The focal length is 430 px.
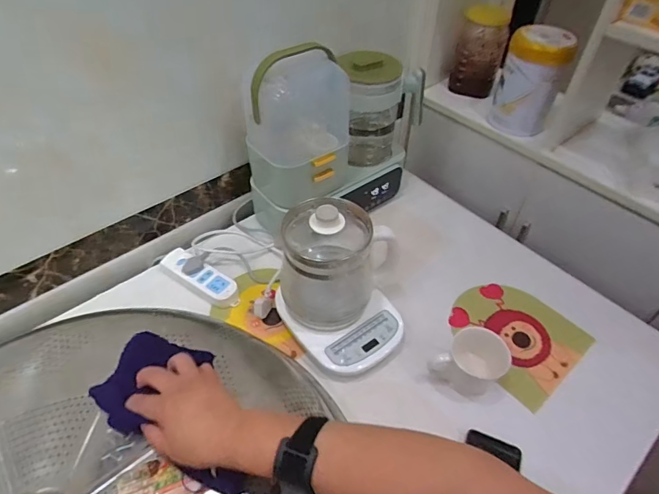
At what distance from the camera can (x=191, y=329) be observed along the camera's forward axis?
57.6 cm

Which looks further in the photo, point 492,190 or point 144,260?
point 492,190

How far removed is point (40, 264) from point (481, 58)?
1.028 meters

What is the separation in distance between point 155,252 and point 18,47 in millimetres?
396

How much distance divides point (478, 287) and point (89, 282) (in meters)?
0.722

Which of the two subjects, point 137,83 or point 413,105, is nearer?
point 137,83

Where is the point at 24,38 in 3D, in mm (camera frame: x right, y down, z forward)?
(-407, -277, 567)

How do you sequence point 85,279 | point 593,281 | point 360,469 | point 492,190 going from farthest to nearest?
point 593,281 > point 492,190 > point 85,279 > point 360,469

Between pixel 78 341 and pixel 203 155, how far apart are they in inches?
15.37

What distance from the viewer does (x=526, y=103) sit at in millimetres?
896

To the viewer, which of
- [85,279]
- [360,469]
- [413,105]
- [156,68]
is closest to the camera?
[360,469]

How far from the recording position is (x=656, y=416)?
0.639 meters

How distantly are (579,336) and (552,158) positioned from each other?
1.264 feet

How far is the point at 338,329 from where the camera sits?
691 millimetres

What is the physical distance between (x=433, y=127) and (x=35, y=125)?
83.8 cm

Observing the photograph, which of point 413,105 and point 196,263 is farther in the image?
point 413,105

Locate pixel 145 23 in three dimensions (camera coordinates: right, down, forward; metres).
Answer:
(-0.269, -0.328, 0.624)

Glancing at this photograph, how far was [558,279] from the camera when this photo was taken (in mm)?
829

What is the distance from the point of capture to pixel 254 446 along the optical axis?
385mm

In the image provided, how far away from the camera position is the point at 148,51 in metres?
0.647

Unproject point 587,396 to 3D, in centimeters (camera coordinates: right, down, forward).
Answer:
(40.7, 23.6, 67.2)

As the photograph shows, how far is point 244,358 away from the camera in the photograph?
566 mm

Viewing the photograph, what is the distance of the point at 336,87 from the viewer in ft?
2.478
